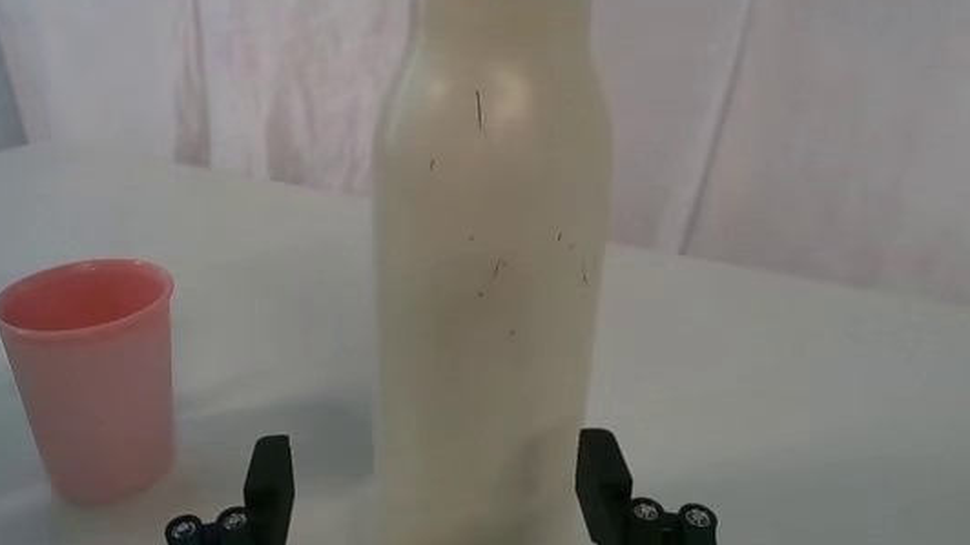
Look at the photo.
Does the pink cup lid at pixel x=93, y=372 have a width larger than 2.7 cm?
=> yep
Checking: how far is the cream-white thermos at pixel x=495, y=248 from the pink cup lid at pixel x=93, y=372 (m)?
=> It comes to 0.170 m.
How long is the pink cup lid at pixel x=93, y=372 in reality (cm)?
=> It measures roughly 10.0 cm.
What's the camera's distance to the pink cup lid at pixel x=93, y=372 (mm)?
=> 264 mm or so.
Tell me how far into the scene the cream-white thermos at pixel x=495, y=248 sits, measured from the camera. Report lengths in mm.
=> Around 177 mm.
